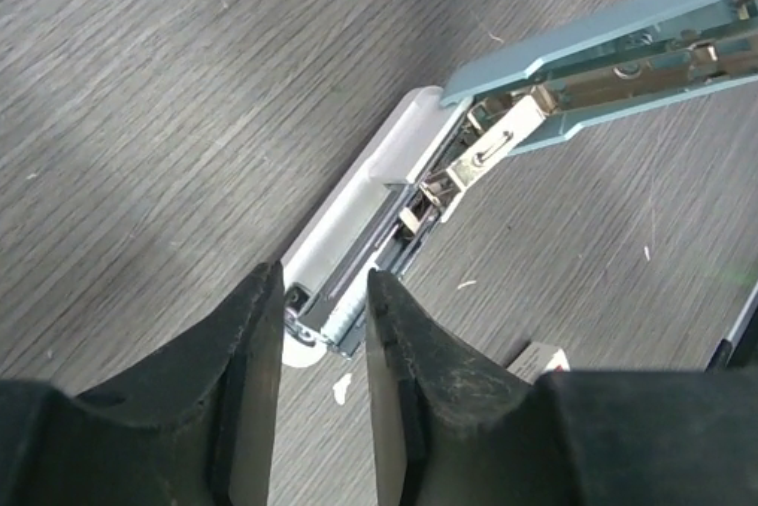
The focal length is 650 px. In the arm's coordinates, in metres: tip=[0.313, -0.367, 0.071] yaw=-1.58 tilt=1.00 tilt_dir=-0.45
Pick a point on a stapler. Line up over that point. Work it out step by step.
Stapler: at (730, 27)
Spot straight below the gripper: (230, 261)
Offset right in the picture ≈ 0.087 m
Offset up in the picture ≈ 0.060 m
Picture right, in the arm's axes = (cos(yaw), sin(yaw)) = (cos(-1.58), sin(-1.58)) = (-0.009, -1.000)
Picture up, in the arm's axes = (-sin(yaw), cos(yaw)) = (1.000, -0.009)
Move = offset right × picture right + offset up × picture up = 0.087 × (-0.009, -1.000) + 0.060 × (1.000, -0.009) = (0.059, -0.088) m
Target = tip + move = (0.313, -0.367) + (0.059, -0.088) = (0.372, -0.455) m
Length of the move = √(0.059² + (-0.088)²) = 0.106 m
Already lined up (within 0.02 m)? 0.106 ≥ 0.02, so no
